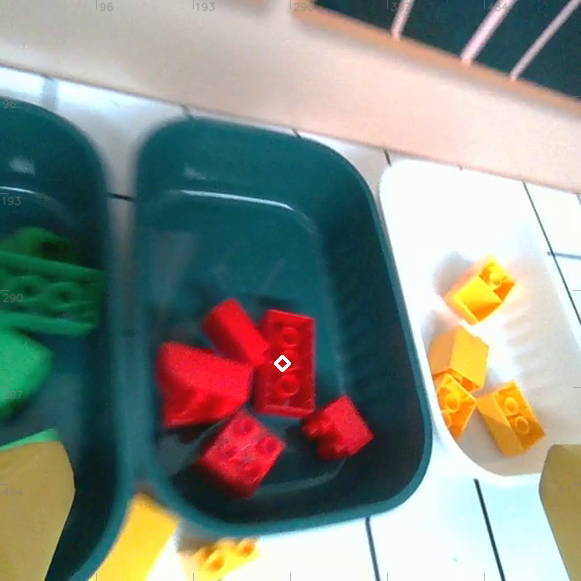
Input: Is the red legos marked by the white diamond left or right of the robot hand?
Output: left
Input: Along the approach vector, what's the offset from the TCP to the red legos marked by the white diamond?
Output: 7.1 inches
